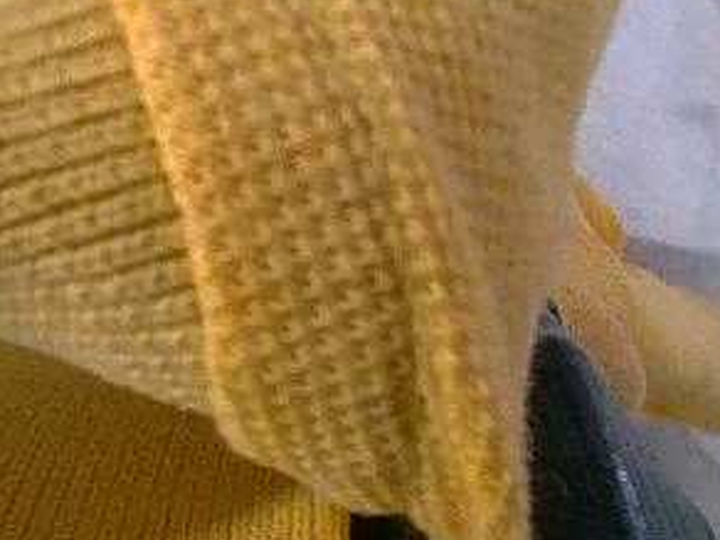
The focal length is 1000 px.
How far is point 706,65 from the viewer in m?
0.651

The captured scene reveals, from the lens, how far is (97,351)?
0.060 meters

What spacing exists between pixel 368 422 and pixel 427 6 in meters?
0.024

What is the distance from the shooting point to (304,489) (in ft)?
0.216

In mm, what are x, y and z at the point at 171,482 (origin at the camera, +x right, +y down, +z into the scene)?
(-13, 14, 66)

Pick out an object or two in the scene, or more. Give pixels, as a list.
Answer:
- yellow knitted sweater [13, 311]

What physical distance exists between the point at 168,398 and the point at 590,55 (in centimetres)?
3.6

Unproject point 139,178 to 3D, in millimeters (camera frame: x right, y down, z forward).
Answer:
(-12, -5, 53)

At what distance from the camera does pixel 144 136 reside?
0.173 feet

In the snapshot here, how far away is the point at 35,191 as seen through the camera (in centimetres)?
5.3

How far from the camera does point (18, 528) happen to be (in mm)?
63

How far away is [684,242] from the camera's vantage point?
65.1cm

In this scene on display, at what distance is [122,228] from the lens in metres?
0.054
